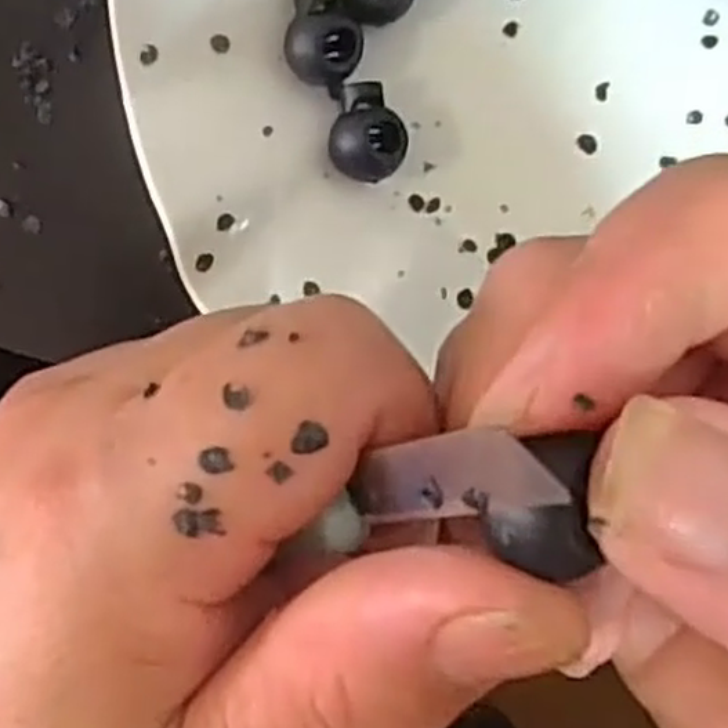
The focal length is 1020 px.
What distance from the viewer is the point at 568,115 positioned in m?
0.222

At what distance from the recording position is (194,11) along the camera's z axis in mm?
192

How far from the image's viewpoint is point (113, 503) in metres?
0.120

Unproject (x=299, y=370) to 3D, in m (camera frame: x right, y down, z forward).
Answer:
(-0.008, 0.001, 0.122)

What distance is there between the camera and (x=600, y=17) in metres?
0.217

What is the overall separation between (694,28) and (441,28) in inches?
2.12

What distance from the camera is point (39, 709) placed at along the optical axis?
12.2 centimetres

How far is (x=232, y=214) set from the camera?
0.651ft

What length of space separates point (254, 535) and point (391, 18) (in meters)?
0.126

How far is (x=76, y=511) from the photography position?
0.120 meters

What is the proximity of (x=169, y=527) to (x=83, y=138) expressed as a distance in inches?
4.74

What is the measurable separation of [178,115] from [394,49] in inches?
1.94

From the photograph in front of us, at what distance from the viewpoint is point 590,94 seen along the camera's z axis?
0.221 meters

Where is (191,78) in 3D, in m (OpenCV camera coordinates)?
(-0.035, -0.057, 0.196)

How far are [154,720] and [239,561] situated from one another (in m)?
0.024

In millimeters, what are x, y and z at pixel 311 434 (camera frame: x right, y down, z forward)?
(-7, 8, 120)

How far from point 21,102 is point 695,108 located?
5.70 inches

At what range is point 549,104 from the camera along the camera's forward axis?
221 mm
